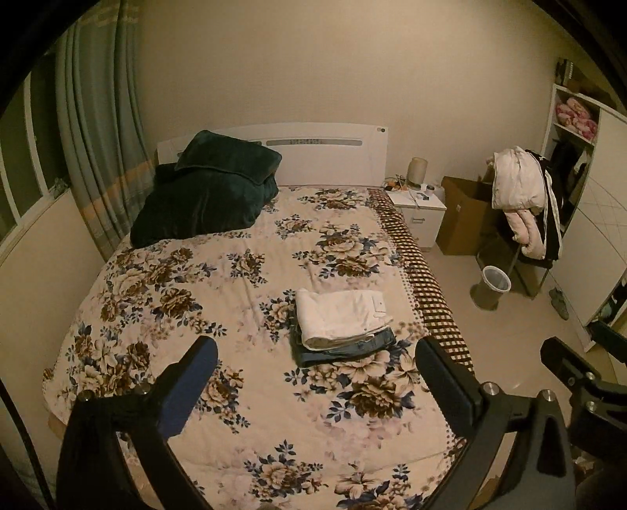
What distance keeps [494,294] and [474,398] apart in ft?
5.537

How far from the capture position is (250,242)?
3.597 feet

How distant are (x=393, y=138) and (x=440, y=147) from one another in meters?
0.423

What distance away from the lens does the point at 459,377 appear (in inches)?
3.27

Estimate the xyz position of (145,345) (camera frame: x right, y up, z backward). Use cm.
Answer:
(-59.2, -28.3, -64.3)

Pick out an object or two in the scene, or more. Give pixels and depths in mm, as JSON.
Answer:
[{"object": "neat rectangle", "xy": [342, 317], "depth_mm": 695}, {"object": "dark green plush blanket", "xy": [207, 192], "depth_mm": 1126}]

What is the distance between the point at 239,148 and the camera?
4.325 ft

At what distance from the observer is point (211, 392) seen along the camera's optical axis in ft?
1.866

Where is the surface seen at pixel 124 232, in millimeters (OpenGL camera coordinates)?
(-1209, 204, -1149)

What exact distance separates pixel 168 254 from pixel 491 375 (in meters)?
1.955

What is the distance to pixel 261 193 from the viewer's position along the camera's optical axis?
4.292ft

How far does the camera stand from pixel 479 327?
1317mm

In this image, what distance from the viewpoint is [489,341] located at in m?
1.232

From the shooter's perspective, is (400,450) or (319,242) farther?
(319,242)

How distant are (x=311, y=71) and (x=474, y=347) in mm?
2070

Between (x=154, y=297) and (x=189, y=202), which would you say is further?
(x=189, y=202)

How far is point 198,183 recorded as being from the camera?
3.718ft
